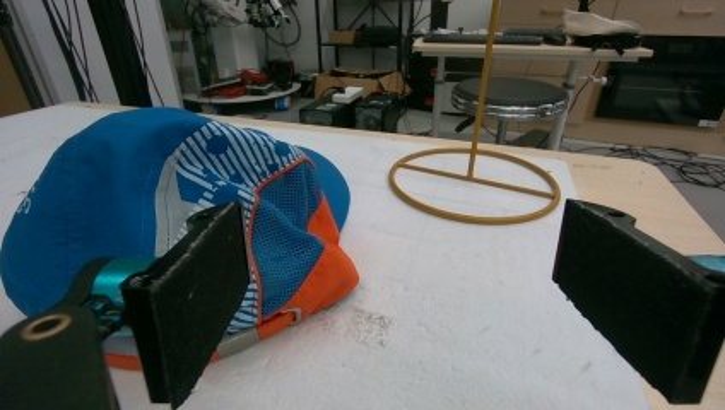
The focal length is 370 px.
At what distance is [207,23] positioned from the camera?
2.790 m

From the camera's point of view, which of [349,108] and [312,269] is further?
[349,108]

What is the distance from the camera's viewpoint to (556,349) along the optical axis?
190 millimetres

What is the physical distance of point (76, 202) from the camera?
5.78 inches

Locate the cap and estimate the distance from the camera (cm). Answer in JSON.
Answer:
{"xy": [178, 205], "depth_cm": 16.6}

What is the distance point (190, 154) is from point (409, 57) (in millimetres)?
2905

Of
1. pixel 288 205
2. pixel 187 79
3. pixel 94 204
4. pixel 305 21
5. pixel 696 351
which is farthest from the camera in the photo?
pixel 305 21

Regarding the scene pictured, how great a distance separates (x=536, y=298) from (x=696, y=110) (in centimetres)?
268.0

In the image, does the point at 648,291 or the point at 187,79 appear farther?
the point at 187,79

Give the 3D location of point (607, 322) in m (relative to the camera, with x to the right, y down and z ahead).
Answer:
(0.054, 0.026, 0.081)

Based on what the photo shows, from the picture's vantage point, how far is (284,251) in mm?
190

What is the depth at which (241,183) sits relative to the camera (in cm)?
18.9

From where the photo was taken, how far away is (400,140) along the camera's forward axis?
46.4cm

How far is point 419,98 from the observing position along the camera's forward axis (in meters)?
2.904

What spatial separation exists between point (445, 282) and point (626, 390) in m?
0.102

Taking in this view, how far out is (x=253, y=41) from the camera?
302.6 centimetres

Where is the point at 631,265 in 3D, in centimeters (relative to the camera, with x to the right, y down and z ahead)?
(5.4, 1.2, 7.4)

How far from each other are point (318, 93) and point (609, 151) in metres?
1.940
